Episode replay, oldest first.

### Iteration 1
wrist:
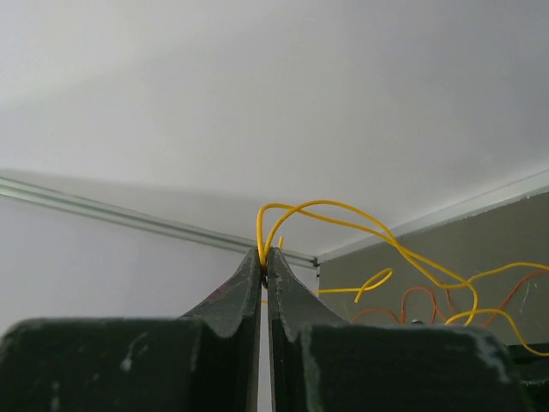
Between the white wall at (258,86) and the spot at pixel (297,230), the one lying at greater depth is the spot at pixel (297,230).
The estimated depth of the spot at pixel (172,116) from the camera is 45 cm.
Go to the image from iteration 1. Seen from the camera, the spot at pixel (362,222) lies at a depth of 70 cm.

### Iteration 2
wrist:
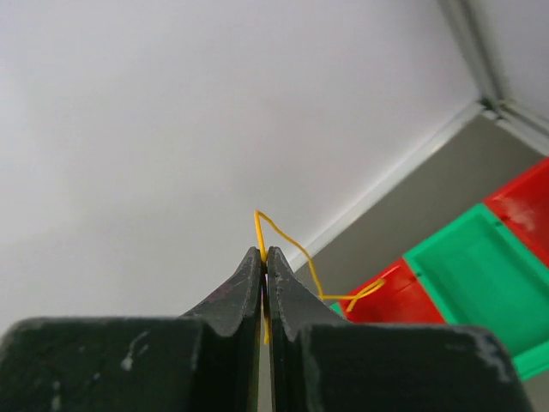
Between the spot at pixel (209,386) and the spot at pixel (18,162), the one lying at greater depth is the spot at pixel (18,162).
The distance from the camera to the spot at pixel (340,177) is 61 cm.

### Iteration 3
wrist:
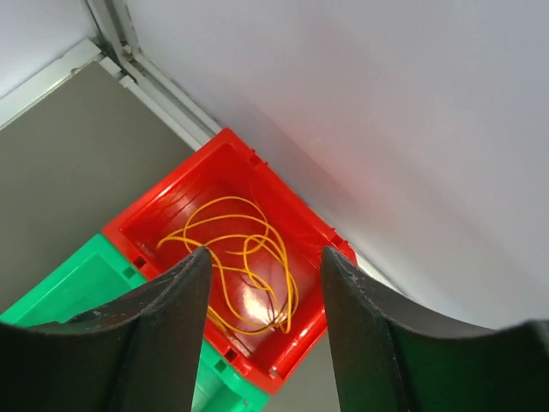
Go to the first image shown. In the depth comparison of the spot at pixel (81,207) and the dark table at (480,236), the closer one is the dark table at (480,236).
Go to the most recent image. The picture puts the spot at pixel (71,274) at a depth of 22 cm.
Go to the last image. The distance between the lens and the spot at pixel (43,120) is 32 cm.
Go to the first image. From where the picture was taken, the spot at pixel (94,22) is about 33 cm away.
